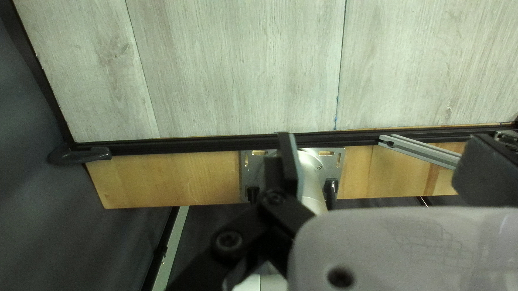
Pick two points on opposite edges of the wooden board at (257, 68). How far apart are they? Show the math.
Real size: about 30.4 cm
Opposite edges: (143, 68), (339, 68)
Apparent size = 339 - 143 = 196 px
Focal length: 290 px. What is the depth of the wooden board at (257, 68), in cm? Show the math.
Depth = focal length * real size / apparent size = 290 * 30.4 / 196 = 45.0 cm
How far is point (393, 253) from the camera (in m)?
0.070
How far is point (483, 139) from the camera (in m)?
0.134
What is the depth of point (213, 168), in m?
0.551
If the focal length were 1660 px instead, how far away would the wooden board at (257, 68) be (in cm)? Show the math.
Depth = focal length * real size / apparent size = 1660 * 30.4 / 196 = 257.5 cm
